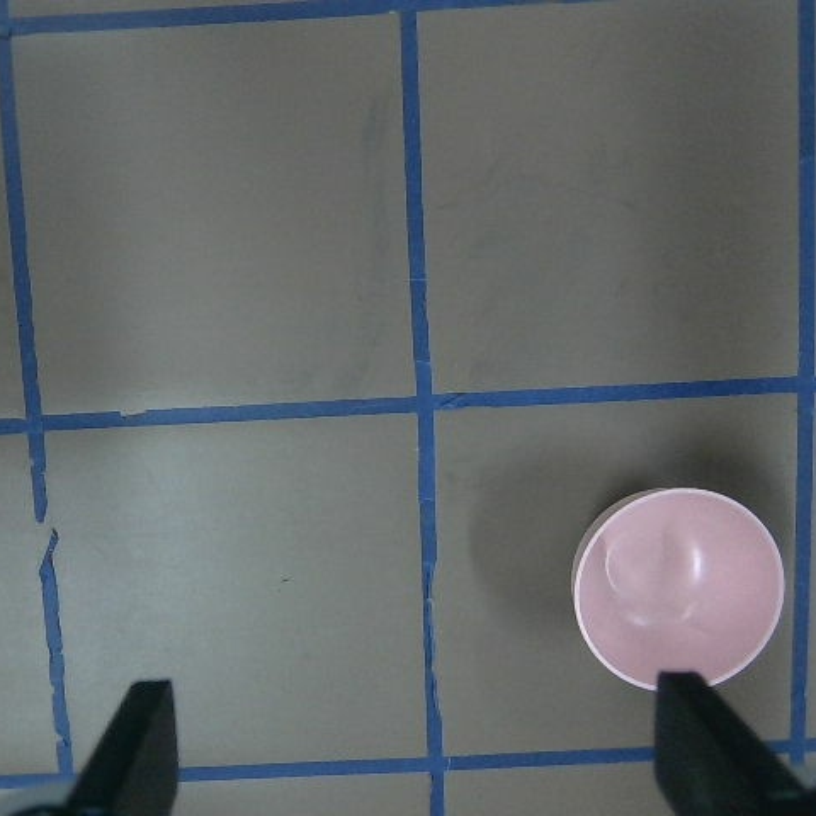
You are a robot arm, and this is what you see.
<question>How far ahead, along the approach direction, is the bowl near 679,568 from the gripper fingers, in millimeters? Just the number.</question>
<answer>329</answer>
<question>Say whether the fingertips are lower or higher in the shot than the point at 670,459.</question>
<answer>lower</answer>
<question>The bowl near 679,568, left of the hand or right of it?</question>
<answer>right</answer>
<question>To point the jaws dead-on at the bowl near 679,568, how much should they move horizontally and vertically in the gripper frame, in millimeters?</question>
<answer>190 right, 76 down</answer>
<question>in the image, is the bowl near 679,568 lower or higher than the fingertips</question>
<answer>higher</answer>
